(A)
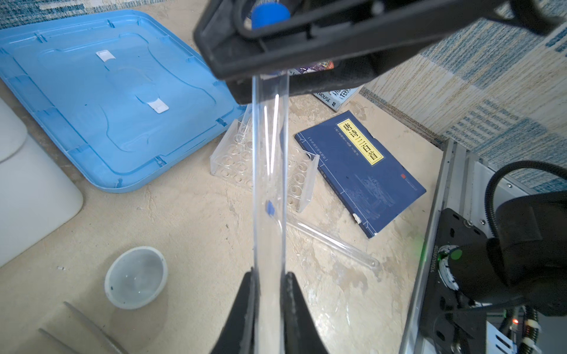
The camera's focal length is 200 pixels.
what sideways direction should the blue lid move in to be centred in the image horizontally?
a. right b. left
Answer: a.
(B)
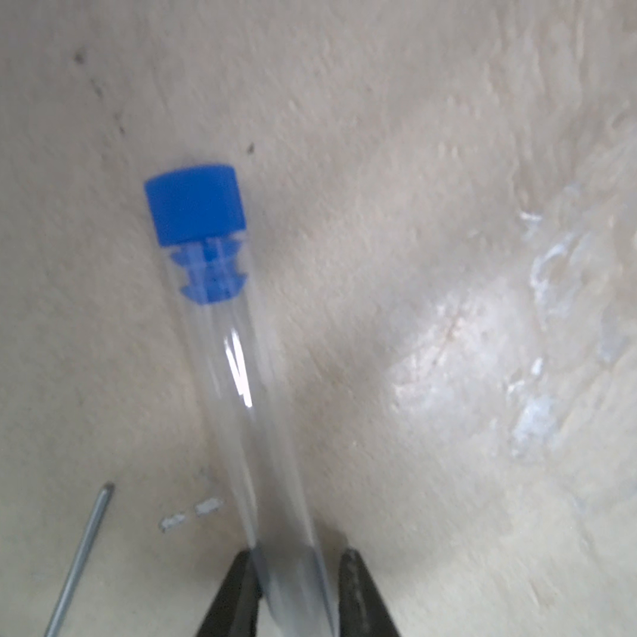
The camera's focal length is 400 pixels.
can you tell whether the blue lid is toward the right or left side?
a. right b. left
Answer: b.
